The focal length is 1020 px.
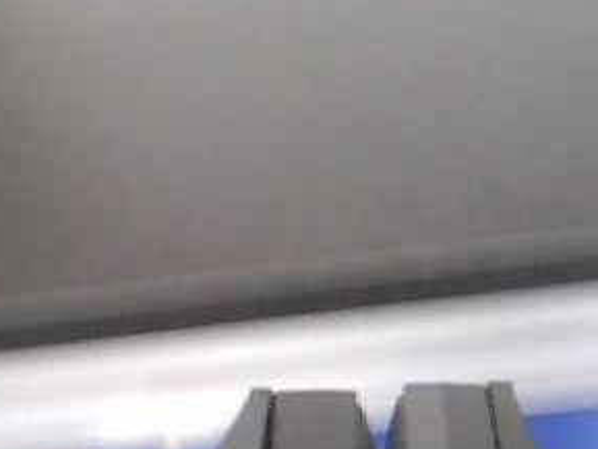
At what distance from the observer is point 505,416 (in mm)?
107

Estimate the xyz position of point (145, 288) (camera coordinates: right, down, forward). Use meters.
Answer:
(-0.050, 0.021, 0.341)

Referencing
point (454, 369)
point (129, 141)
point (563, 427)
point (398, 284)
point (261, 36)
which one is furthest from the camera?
point (261, 36)

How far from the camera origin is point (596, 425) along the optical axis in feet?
1.25

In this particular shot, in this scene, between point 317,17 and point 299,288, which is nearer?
point 299,288

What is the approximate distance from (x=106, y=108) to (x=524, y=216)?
201mm

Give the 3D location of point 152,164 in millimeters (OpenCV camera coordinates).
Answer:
(-57, -24, 406)

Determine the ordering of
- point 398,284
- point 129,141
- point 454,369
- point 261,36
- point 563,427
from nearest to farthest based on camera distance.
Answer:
point 398,284
point 454,369
point 563,427
point 129,141
point 261,36

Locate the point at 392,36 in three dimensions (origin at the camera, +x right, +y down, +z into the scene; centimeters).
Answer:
(4.3, -8.6, 45.8)

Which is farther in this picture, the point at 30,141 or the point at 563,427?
the point at 30,141

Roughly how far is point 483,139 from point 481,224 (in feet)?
0.17

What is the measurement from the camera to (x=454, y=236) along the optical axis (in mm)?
337

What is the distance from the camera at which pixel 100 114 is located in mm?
446

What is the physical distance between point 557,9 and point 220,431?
0.778 ft

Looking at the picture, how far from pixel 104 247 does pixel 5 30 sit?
0.22 meters

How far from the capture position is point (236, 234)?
1.175 feet

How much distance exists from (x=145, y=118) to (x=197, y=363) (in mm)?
129

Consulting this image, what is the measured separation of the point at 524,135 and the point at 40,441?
21.7cm

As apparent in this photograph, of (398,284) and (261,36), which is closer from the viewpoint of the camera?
(398,284)

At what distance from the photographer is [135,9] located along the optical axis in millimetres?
531

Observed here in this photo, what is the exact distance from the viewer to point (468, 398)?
0.11 meters

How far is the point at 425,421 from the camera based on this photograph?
0.11m

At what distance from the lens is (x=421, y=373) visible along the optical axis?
1.177 feet
